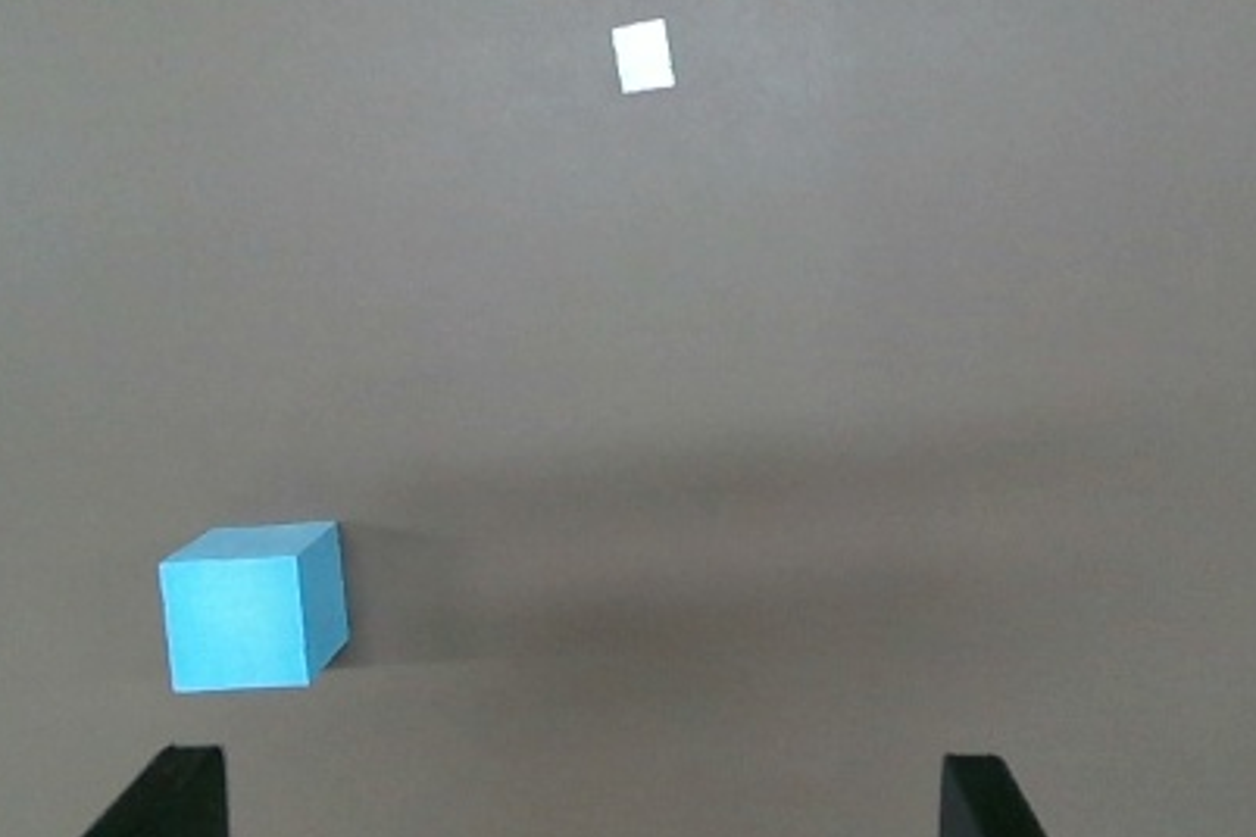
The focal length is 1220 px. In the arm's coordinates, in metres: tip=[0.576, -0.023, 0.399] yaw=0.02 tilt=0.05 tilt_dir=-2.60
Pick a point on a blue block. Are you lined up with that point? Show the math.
Blue block: pixel (257, 616)
Spot straight below the gripper: (685, 352)
Offset right in the image ≈ -0.185 m
Offset up in the image ≈ -0.104 m
Image right, in the arm's axes = (cos(yaw), sin(yaw)) = (cos(0.02), sin(0.02)) = (1.000, 0.020)
Image up, in the arm's axes = (-sin(yaw), cos(yaw)) = (-0.020, 1.000)
Move = offset right × image right + offset up × image up = -0.185 × (1.000, 0.020) + (-0.104) × (-0.020, 1.000) = (-0.183, -0.108) m
Goal = tip + move = (0.576, -0.023) + (-0.183, -0.108) = (0.393, -0.131) m
Distance to move = √((-0.183)² + (-0.108)²) = 0.212 m
Lined up (within 0.02 m)? 0.212 ≥ 0.02, so no
